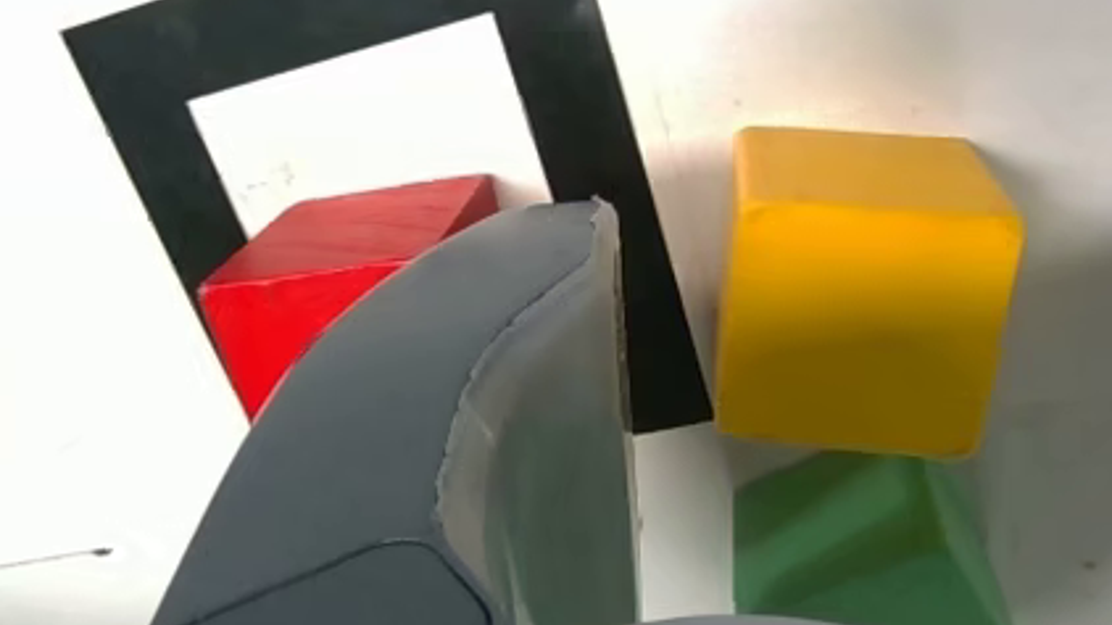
Question: Which half of the photo could be discarded by mistake without losing the yellow cube @ (878, 241), left or right? Answer in JSON.
Answer: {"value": "left"}

Question: Which half, bottom or top, does the red cube @ (328, 251) occupy after the frame is given a three-quarter turn anticlockwise? Answer in JSON.
Answer: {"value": "top"}

Question: To drag the red cube @ (328, 251) toward the middle of the image, which side of it do you hold, left or right? Answer in JSON.
Answer: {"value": "right"}

